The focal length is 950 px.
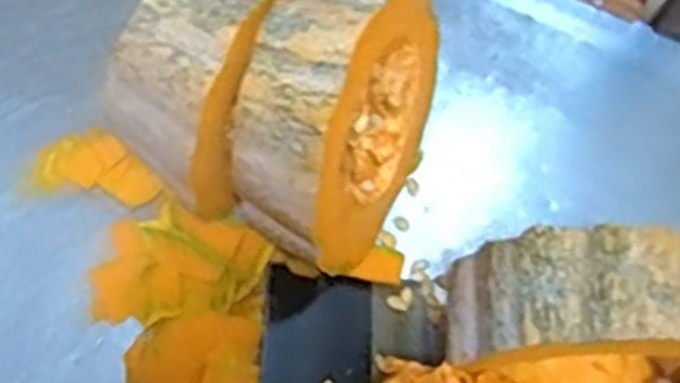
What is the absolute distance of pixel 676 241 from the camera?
17.88 inches

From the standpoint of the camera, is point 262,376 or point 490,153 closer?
point 262,376

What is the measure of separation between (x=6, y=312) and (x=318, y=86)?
0.242m

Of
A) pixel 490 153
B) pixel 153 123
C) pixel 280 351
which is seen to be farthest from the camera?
pixel 490 153

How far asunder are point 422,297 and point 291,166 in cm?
15.0

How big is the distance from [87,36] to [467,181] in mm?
276

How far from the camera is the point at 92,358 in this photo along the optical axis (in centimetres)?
56.1

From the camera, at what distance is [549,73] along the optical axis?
2.260 ft

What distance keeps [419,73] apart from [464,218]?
107 mm

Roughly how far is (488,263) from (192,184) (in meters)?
0.165

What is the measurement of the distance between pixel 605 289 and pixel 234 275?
22.3 centimetres

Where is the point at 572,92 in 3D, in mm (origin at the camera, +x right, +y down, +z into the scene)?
(164, -71, 686)

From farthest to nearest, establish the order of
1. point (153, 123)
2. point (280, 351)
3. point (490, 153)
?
point (490, 153), point (280, 351), point (153, 123)

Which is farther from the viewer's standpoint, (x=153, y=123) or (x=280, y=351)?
(x=280, y=351)

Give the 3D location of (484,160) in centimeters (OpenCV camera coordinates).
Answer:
(9.7, -2.2, 65.5)

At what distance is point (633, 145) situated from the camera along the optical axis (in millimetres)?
677

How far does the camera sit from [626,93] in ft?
2.276

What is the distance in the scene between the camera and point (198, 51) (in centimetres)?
50.2

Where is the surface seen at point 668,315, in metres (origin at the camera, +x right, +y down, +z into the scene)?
(0.146, 0.055, 0.443)

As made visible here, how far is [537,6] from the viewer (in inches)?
27.85

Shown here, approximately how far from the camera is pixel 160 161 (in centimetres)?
52.1

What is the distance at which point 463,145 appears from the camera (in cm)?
65.7
